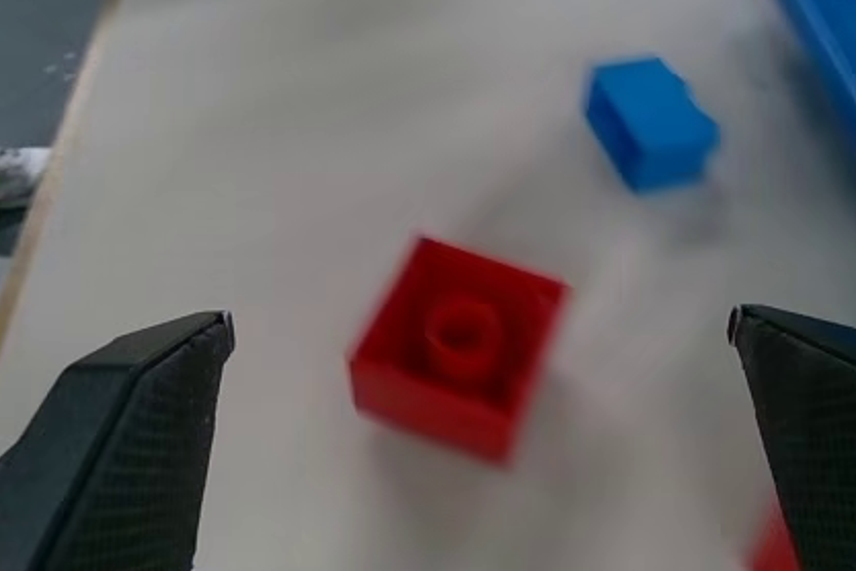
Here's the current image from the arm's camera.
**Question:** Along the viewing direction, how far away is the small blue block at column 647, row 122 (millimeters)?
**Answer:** 198 millimeters

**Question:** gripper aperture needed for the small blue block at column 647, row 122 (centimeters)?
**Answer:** 2.4 centimeters

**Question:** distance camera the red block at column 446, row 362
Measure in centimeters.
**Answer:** 15.0 centimeters

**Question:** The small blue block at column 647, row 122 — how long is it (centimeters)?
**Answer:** 3.6 centimeters

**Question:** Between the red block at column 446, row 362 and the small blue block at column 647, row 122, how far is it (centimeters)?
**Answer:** 8.7 centimeters

